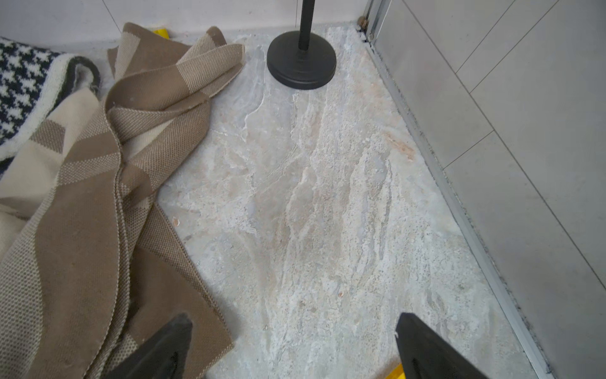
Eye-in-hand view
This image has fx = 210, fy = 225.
Operator: From where the camera sits, does the surface at 199,347 lie nearer than the surface at 349,43? Yes or no?
Robot: Yes.
Operator: From where the camera sits, does the surface at 488,118 lie nearer than the surface at 304,325? Yes or no?
Robot: No.
Operator: From where the camera sits, does the surface at 146,73 lie nearer than the surface at 450,68? Yes or no?
Robot: Yes.
Operator: What's the z-distance of the surface at 475,24 from the camera? Answer in a sentence.
Robot: The depth is 279 millimetres.
Operator: Find the distance between the surface at 450,68 and the surface at 199,347. Tell me briefly.
Robot: Straight line: 466 millimetres.
Operator: Calculate the distance from the surface at 304,325 to the surface at 488,118. Tell me briefly.
Robot: Close to 338 millimetres.
